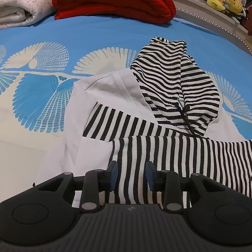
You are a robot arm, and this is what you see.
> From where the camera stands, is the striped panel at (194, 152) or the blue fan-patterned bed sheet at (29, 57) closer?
the striped panel
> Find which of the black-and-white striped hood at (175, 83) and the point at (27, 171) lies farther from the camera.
the black-and-white striped hood at (175, 83)
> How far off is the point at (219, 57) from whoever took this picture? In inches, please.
19 in
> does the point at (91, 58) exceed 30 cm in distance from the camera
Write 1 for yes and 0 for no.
1
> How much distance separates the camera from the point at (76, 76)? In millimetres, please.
323 mm
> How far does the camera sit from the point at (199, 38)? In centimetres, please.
55 cm
